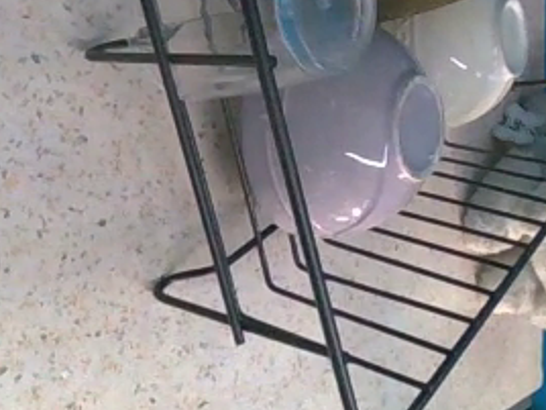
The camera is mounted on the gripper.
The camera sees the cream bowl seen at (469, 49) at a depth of 0.446 metres.
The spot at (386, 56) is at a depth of 0.366 metres.
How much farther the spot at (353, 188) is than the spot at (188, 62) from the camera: 0.091 metres.
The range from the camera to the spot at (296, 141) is 0.356 metres.
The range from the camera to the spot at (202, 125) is 0.388 metres.
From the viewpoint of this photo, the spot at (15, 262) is 0.312 metres away.
